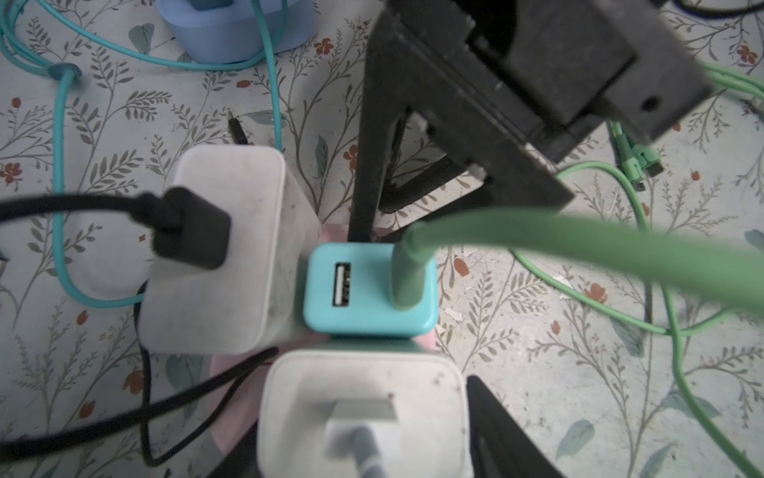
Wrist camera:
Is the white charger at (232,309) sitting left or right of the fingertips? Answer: left
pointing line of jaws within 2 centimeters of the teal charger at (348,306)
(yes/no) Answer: no
